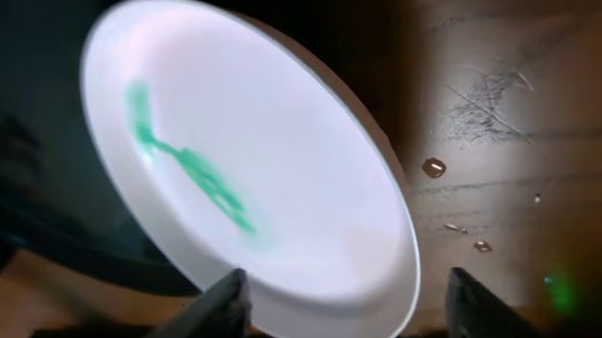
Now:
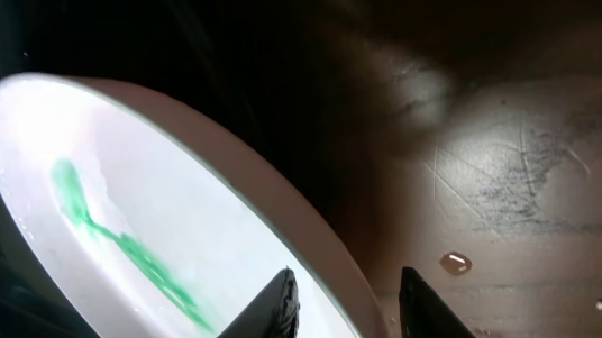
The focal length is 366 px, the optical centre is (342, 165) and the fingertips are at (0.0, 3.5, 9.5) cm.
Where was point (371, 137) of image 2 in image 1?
[377, 62]
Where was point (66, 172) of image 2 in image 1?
[137, 93]
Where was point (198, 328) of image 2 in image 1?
[240, 231]
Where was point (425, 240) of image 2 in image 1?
[412, 148]
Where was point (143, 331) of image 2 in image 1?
[186, 239]
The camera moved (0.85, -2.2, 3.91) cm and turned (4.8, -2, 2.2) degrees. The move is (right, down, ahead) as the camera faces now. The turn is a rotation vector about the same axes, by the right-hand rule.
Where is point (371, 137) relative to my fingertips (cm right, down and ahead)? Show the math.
Same point in image 1: (377, 62)
Lens distortion: small
Corrected for the turn = (377, 62) rotated by (-4.8, 2, -2.2) degrees = (386, 93)
Disparity in y = 93 - 137 = -44 px
Pixels from centre = 93 - 165 = -72 px
Depth = (focal length × move down - pixels from centre × move ahead) / disparity = (366 × (-2.2) - (-72) × 3.91) / (-44) = (-805.2 - (-281.52)) / (-44) = -523.68 / (-44) = 11.9 cm
Right of the camera = (x - centre x) × depth / focal length = (371 - 342) × 11.9 / 366 = 0.9 cm
Down from the camera = (y - centre y) × depth / focal length = (137 - 165) × 11.9 / 366 = -0.9 cm
From the fingertips = (right, down, depth) - fingertips = (0.9, -0.9, 11.9) - (0.0, 3.5, 9.5) = (0.9, -4.4, 2.4) cm
Between the fingers? no
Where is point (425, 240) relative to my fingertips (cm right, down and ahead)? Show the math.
Same point in image 1: (412, 148)
Lens distortion: small
Corrected for the turn = (412, 148) rotated by (-4.8, 2, -2.2) degrees = (425, 176)
Disparity in y = 176 - 240 = -64 px
Pixels from centre = 176 - 165 = 11 px
Depth = (focal length × move down - pixels from centre × move ahead) / disparity = (366 × (-2.2) - 11 × 3.91) / (-64) = (-805.2 - 43.01) / (-64) = -848.21 / (-64) = 13.3 cm
Right of the camera = (x - centre x) × depth / focal length = (425 - 342) × 13.3 / 366 = 3.0 cm
Down from the camera = (y - centre y) × depth / focal length = (240 - 165) × 13.3 / 366 = 2.7 cm
From the fingertips = (right, down, depth) - fingertips = (3.0, 2.7, 13.3) - (0.0, 3.5, 9.5) = (3.0, -0.8, 3.8) cm
Between the fingers? no
